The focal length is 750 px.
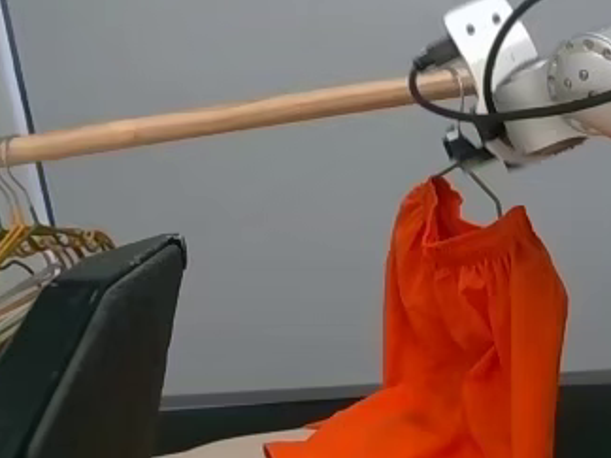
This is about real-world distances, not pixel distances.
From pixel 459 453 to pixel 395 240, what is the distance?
185 millimetres

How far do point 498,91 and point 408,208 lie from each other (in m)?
0.198

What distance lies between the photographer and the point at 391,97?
594mm

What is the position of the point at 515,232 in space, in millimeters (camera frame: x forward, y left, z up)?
(524, -150, -2)

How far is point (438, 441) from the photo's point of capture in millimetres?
577

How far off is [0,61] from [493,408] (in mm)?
1266

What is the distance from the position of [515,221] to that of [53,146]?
17.06 inches

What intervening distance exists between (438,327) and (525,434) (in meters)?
0.140

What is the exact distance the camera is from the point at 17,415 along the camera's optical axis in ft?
0.219

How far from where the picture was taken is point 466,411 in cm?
58.0

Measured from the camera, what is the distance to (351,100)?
60.9 centimetres

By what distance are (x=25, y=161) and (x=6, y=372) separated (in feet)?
2.277

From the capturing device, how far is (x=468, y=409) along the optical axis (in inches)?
22.66

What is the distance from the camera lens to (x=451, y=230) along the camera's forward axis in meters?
0.612

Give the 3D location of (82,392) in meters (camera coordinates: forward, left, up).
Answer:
(0.071, 0.021, -0.015)

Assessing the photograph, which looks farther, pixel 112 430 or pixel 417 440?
pixel 417 440

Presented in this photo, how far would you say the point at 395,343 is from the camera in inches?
26.70

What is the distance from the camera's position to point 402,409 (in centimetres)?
62.6

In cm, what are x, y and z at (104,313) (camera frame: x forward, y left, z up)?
(7.7, 2.0, -0.9)

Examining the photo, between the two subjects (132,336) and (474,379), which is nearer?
(132,336)
